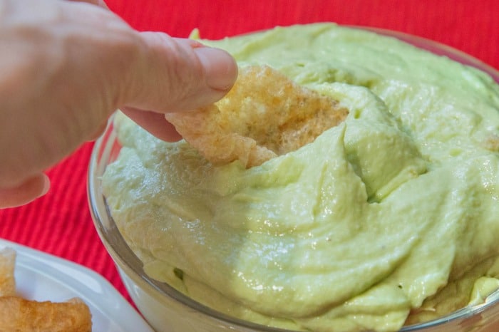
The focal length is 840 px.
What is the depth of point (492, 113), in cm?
28.5
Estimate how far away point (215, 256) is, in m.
0.243
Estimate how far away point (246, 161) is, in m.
0.260
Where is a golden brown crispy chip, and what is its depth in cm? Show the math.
Pixel: (258, 118)
Opposite edges: (179, 132), (346, 110)
Size in pixels = sqrt((346 - 179)**2 + (132 - 110)**2) = 168 px
Actual size ~ 5.5 cm
Depth = focal length * actual size / size in pixels = 840 * 5.5 / 168 = 27.5 cm
